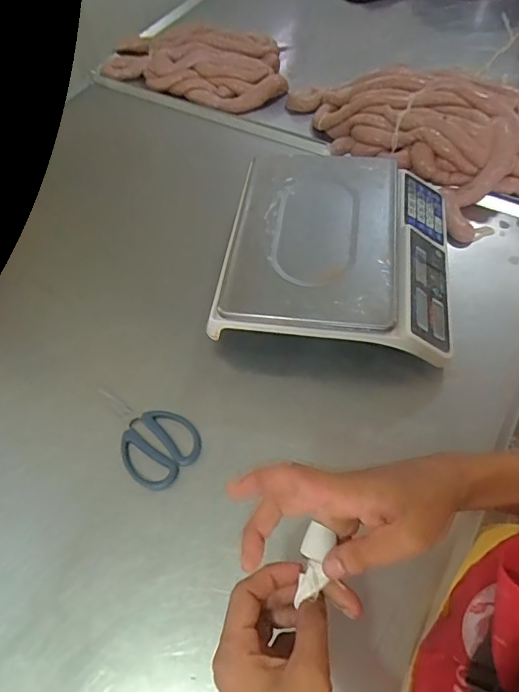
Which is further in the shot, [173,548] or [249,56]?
[249,56]

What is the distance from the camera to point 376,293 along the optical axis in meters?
0.591

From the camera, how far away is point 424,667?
0.405m

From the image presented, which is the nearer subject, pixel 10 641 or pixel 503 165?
pixel 10 641

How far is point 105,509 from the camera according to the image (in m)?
0.572

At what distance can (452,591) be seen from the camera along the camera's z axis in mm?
455

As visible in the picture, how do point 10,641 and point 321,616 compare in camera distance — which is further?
point 10,641

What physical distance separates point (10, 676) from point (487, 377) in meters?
0.676

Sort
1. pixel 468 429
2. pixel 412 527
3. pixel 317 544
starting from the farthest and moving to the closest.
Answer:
pixel 468 429, pixel 317 544, pixel 412 527

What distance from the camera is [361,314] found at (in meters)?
0.573

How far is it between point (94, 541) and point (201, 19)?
3.412ft

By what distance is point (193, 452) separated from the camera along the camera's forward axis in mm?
600

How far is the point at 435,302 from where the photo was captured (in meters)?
0.638

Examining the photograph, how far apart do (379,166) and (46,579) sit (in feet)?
2.336

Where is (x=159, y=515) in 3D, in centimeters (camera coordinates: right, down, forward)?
(-12.2, 20.7, 56.1)

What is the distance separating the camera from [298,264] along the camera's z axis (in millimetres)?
618

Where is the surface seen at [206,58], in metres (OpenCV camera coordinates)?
(-0.112, -0.601, 0.958)

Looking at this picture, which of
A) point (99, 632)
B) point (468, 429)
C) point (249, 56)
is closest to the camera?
point (99, 632)

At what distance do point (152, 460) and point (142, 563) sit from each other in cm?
11.8

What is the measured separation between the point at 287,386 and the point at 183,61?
2.528ft

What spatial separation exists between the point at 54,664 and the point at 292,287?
1.654ft

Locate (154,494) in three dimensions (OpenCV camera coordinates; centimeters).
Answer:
(-13.1, 18.6, 57.1)

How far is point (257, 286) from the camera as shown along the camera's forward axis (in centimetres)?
60.3
